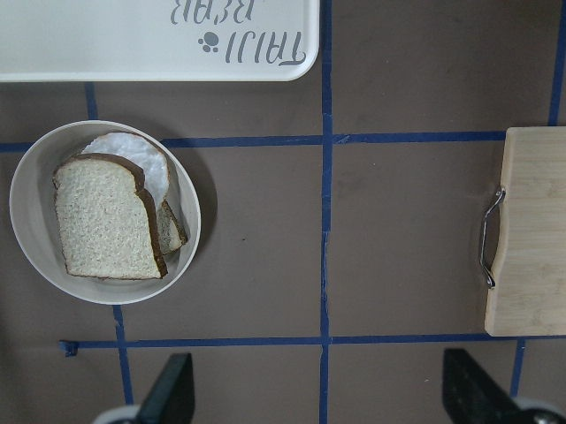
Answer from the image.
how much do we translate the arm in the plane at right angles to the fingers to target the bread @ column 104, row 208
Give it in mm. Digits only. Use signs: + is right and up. -194, 33
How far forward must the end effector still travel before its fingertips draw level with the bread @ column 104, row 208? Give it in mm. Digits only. 260
